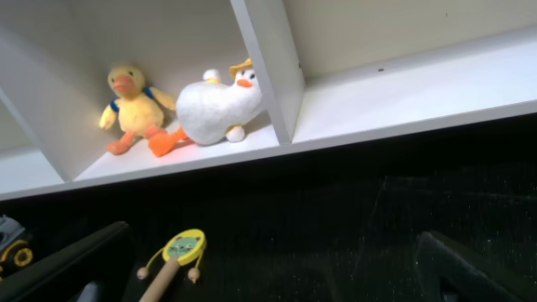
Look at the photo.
Checking alignment with the rattle: does the arm go left or right?
Left.
Relative to the claw's center line in the wrist camera, how far up or down is the rattle? Roughly is fine.
Down: 8in.
How far is the yellow duck laterally from where the fingertips are? Roughly is fine.
Left: 8in.
how far do the fingers have to go forward to get to the rattle
Roughly is fine.
Around 7in.
what is distance of the yellow duck to the camera
Roughly is fine.
Around 18in.
